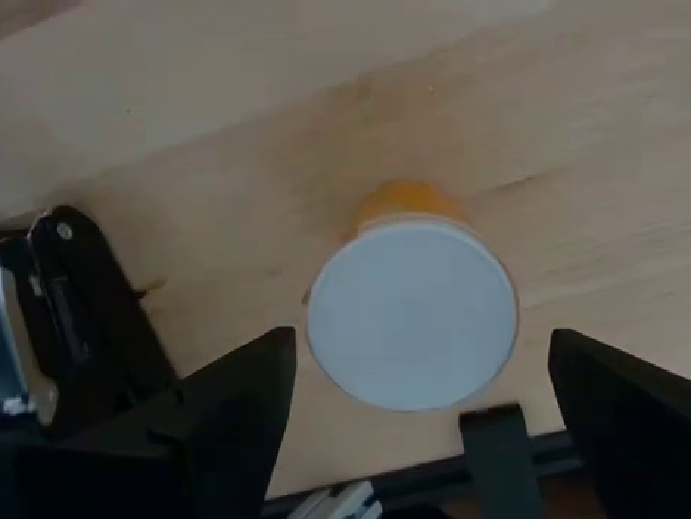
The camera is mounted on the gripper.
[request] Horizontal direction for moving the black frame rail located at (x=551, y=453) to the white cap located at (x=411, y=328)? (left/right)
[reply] Left
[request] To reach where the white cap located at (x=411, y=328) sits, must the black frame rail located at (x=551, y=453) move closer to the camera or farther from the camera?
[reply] Closer
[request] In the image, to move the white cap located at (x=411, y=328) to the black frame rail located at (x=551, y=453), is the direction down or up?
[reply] Down
